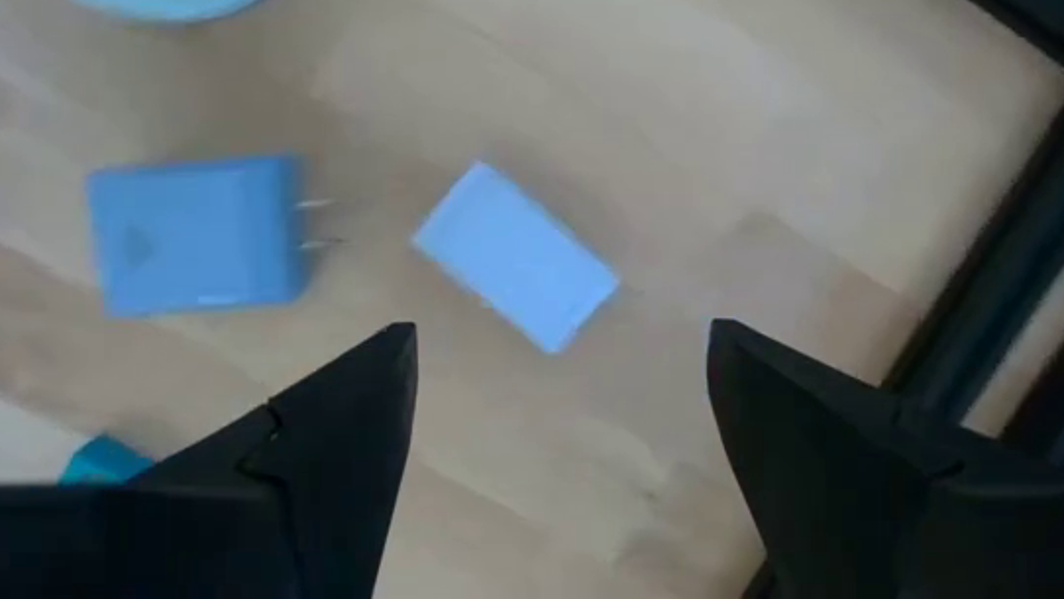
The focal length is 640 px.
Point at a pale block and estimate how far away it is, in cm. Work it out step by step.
Position in the image: (517, 281)
Edge pixels: (445, 198), (588, 318)
Span in the image = √((588 - 445)² + (318 - 198)²) = 187 px
Actual span ≈ 6.1 cm
Distance = focal length × actual span / span in the image = 640 × 6.1 / 187 = 20.9 cm
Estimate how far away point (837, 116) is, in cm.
22.6
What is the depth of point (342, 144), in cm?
21.4
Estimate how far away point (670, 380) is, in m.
0.23
